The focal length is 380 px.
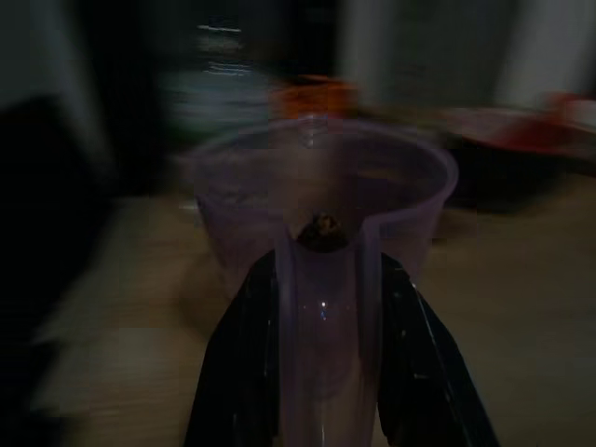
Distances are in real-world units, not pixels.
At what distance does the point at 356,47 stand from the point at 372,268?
80.8 centimetres

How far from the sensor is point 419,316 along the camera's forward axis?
0.073 m

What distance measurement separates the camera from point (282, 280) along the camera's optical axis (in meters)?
0.083

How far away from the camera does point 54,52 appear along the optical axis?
817mm

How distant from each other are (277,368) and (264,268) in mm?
24

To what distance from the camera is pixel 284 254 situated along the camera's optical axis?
3.51 inches

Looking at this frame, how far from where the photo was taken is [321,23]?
778 mm

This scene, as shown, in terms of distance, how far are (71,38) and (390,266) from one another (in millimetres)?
979

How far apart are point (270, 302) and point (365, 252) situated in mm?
26

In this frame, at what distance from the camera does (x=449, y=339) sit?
0.071 meters

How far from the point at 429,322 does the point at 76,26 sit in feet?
3.240

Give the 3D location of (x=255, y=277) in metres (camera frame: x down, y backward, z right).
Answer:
(0.012, -0.081, -0.010)

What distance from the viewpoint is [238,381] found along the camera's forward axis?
0.062 metres

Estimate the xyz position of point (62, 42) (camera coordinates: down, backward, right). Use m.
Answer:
(-0.391, -0.811, -0.517)

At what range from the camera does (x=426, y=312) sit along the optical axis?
0.246 ft

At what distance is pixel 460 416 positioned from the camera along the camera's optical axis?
0.192 feet

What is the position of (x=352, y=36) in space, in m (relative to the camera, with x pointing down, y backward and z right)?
(-0.389, -0.786, 0.109)
